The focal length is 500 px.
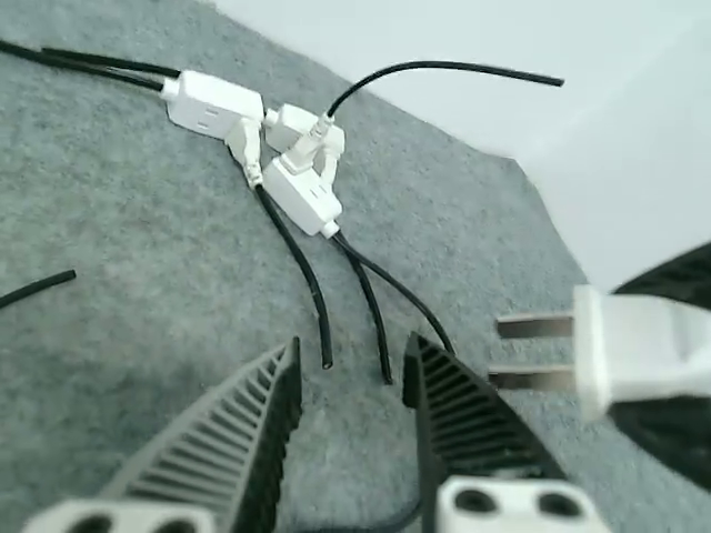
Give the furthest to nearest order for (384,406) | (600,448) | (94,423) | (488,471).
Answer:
(600,448)
(384,406)
(94,423)
(488,471)

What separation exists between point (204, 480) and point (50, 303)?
9.6 centimetres

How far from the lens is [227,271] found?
0.193 metres

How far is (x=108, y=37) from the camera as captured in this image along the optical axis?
0.645 ft

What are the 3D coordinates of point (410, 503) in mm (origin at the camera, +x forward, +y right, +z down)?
(206, 27, 98)

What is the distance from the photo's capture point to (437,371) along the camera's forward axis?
0.111 meters

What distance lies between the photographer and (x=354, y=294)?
0.763 ft

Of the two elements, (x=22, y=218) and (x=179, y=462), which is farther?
(x=22, y=218)

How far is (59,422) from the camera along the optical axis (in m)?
0.139

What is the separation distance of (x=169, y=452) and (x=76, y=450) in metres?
0.071

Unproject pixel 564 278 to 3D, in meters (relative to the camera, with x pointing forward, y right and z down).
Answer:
(0.389, 0.169, 0.012)

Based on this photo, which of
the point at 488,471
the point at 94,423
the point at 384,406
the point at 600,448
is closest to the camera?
the point at 488,471

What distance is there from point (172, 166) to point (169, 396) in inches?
3.45

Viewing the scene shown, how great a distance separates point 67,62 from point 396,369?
0.176 metres

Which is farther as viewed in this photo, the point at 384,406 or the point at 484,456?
the point at 384,406

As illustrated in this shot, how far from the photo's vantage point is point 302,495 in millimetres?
174

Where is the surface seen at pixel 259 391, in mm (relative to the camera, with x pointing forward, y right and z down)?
(103, -18, 26)

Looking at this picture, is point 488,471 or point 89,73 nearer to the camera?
point 488,471

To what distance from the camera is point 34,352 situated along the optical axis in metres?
0.141

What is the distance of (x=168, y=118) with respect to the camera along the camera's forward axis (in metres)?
0.203

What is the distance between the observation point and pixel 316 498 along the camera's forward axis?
0.176m

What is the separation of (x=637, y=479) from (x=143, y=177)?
362mm
